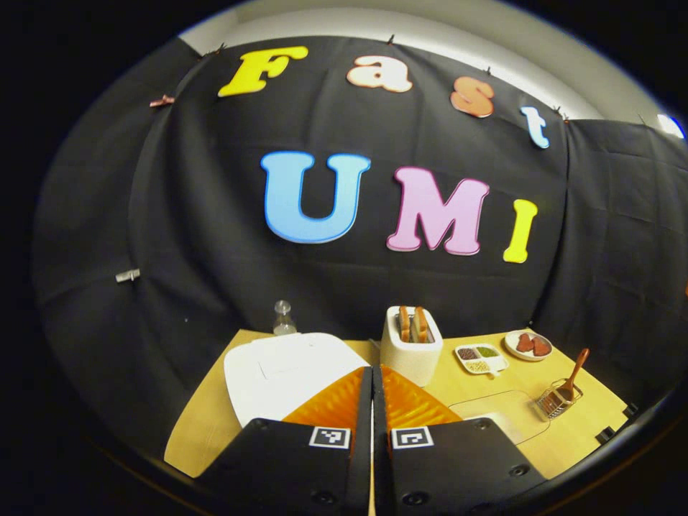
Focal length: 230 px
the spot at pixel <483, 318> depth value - 803 millimeters.
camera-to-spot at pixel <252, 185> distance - 647 millimeters.
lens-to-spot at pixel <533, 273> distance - 772 millimeters.
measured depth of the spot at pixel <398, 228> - 712 millimeters.
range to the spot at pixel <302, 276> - 718 millimeters.
